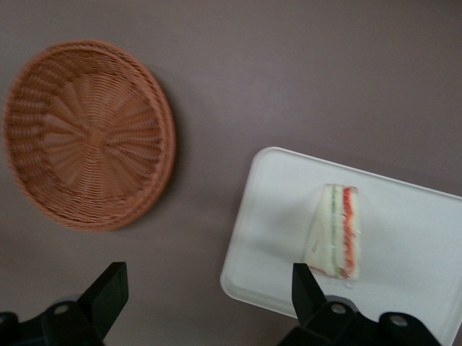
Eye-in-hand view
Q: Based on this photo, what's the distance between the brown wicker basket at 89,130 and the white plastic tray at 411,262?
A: 56.5 cm
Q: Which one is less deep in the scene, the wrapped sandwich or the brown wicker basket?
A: The wrapped sandwich
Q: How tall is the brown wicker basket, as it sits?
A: 5.9 cm
